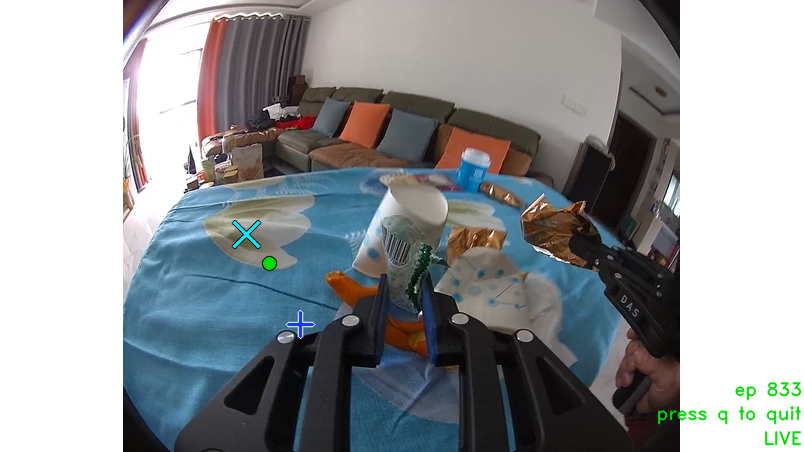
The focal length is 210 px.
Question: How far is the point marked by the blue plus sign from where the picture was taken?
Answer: 13.1cm

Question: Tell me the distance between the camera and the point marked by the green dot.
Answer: 16.9cm

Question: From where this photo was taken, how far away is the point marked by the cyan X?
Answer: 18.6cm

